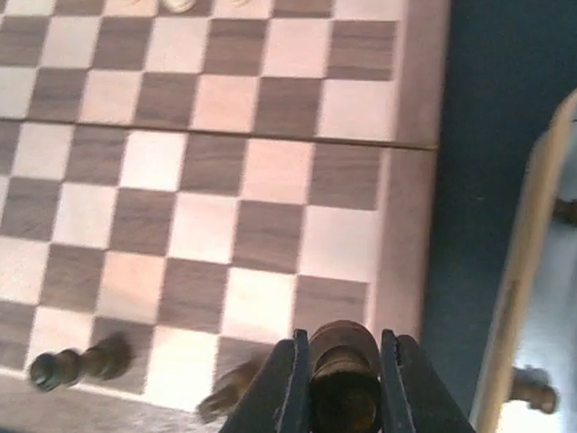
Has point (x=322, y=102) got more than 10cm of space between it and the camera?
yes
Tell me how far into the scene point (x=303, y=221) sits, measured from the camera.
The depth is 22.6cm.
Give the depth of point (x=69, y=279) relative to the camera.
It's about 25.2cm away.
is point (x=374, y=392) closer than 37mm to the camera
no
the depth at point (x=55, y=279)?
Maybe 25.4cm.
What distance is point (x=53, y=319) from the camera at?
Around 25.1cm.
